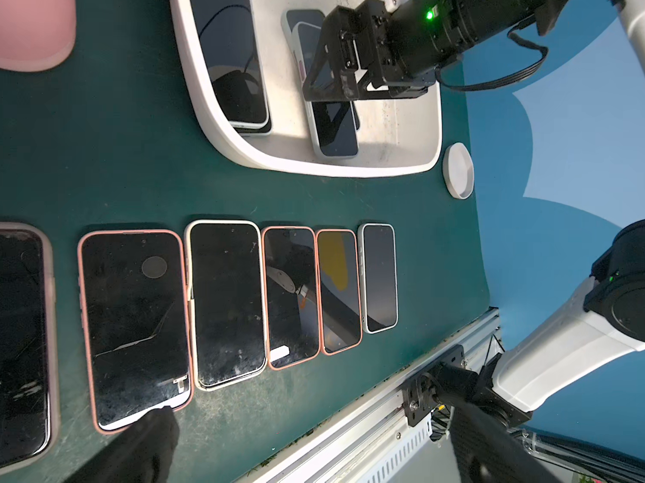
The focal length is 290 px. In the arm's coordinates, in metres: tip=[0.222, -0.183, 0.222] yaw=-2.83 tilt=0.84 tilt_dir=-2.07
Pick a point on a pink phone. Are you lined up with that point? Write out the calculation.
Pink phone: at (338, 279)
Spot straight below the gripper: (169, 317)
Error right in the picture ~ 0.203 m
Error up in the picture ~ 0.023 m
Picture right, in the arm's axes = (cos(yaw), sin(yaw)) = (cos(-2.83), sin(-2.83)) = (-0.952, -0.307)
Picture up, in the arm's axes = (-sin(yaw), cos(yaw)) = (0.307, -0.952)
Move = error right * picture right + error up * picture up = 0.203 * (-0.952, -0.307) + 0.023 * (0.307, -0.952) = (-0.186, -0.084) m
Goal = tip + move = (0.222, -0.183) + (-0.186, -0.084) = (0.036, -0.267) m
Length of the move = sqrt((-0.186)**2 + (-0.084)**2) = 0.204 m
Lined up (within 0.02 m)? 0.204 >= 0.02, so no
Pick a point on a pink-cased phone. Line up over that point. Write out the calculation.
Pink-cased phone: at (140, 231)
Spot straight below the gripper: (169, 317)
Error right in the picture ~ -0.024 m
Error up in the picture ~ 0.070 m
Picture right, in the arm's axes = (cos(yaw), sin(yaw)) = (cos(-2.83), sin(-2.83)) = (-0.952, -0.307)
Picture up, in the arm's axes = (-sin(yaw), cos(yaw)) = (0.307, -0.952)
Move = error right * picture right + error up * picture up = -0.024 * (-0.952, -0.307) + 0.070 * (0.307, -0.952) = (0.044, -0.059) m
Goal = tip + move = (0.222, -0.183) + (0.044, -0.059) = (0.266, -0.242) m
Length of the move = sqrt(0.044**2 + (-0.059)**2) = 0.074 m
Lined up before moving (within 0.02 m)? 0.074 >= 0.02, so no
